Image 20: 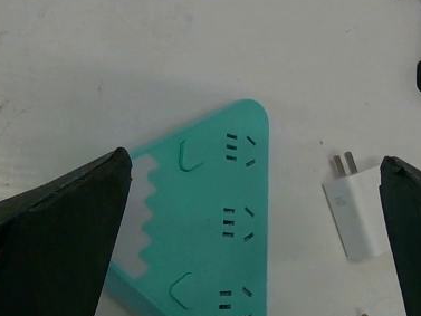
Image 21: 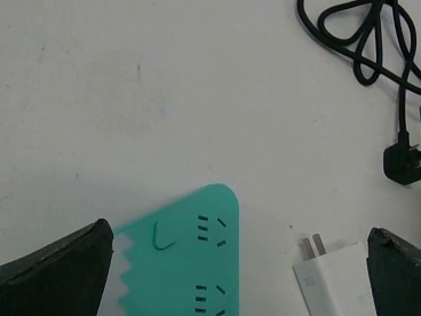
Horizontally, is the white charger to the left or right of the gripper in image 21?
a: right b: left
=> a
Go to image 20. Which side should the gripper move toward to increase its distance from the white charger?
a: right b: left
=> b
